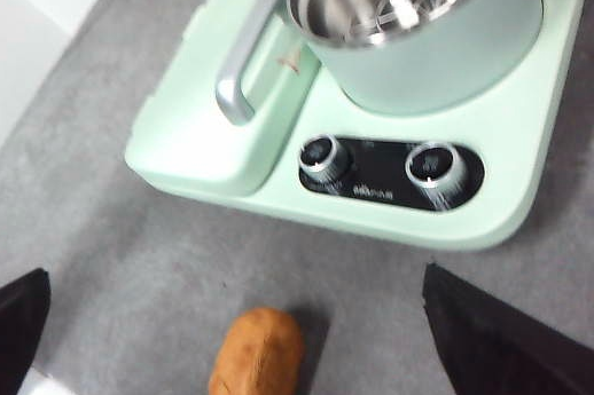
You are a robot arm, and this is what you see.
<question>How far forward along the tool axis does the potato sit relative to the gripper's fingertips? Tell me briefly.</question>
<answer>Roughly 16.8 cm.</answer>
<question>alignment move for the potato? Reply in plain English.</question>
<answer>1.1 cm to the right and 19.2 cm down to line up with the potato.</answer>
